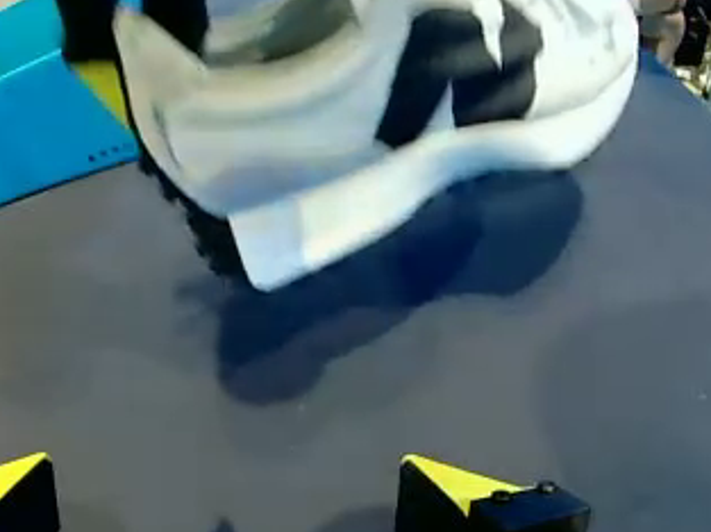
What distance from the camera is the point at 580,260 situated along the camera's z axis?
0.331m

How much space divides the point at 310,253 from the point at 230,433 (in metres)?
0.135

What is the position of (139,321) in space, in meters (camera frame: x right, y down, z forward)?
(-0.153, 0.040, 0.318)

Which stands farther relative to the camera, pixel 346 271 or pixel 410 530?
pixel 346 271

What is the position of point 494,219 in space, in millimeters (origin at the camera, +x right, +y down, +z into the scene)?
(108, -35, 358)

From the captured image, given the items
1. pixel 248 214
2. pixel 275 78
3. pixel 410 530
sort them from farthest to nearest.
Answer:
1. pixel 248 214
2. pixel 275 78
3. pixel 410 530

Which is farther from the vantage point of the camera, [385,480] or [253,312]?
[253,312]

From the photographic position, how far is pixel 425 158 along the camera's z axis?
0.642ft

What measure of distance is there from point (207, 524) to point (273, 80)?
0.227 metres

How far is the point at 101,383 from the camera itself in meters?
0.287

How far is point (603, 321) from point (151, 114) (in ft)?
0.976

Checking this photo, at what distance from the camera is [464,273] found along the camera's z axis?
330 mm

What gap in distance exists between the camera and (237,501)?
0.240 metres

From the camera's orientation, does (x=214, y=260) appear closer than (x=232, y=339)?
Yes

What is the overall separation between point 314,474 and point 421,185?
16.3cm

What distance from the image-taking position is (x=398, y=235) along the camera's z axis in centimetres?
35.3

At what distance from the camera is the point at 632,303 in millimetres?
306

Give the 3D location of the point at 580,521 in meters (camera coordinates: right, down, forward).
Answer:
(0.044, 0.044, 0.071)

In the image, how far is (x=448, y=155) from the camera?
7.80 inches

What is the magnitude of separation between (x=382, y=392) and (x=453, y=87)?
6.94 inches

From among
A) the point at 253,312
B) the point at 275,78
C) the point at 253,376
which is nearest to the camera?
the point at 275,78

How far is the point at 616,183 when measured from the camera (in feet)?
1.239

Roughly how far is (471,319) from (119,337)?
24.4 cm
